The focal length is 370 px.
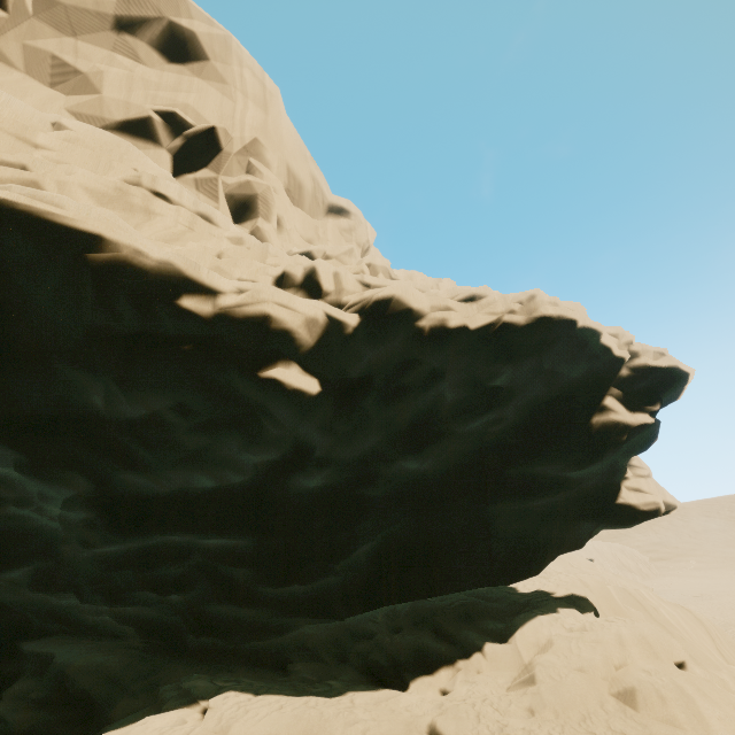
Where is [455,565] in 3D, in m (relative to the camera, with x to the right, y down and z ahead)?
(2.87, 6.47, 12.00)

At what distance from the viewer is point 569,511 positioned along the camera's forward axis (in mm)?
12680

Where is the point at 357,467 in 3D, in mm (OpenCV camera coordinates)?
(-263, 2704, 9891)

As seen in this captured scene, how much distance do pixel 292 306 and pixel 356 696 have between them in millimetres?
8468

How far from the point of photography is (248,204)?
2009 cm

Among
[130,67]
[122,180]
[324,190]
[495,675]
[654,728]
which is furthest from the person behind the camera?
[324,190]

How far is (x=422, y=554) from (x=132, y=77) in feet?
82.2

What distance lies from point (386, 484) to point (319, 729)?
5.52 m

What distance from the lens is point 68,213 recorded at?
5.50m

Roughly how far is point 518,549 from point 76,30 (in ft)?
99.8

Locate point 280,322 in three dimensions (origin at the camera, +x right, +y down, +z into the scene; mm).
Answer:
(-1583, -828, 6711)

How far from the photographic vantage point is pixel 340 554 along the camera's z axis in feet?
30.9

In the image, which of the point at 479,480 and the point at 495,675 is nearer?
the point at 495,675

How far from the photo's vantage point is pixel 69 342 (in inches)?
249

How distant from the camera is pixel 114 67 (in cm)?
1816

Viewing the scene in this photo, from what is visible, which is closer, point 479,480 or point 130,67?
point 479,480

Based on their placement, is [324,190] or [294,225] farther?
[324,190]

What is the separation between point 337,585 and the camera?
10.5 metres

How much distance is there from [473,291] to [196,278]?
20.4 feet

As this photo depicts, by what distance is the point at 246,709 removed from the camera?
6.75m

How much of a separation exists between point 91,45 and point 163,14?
406 cm

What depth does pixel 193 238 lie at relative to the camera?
9961mm

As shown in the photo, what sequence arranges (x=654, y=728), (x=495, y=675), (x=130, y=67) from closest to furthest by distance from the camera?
(x=654, y=728)
(x=495, y=675)
(x=130, y=67)
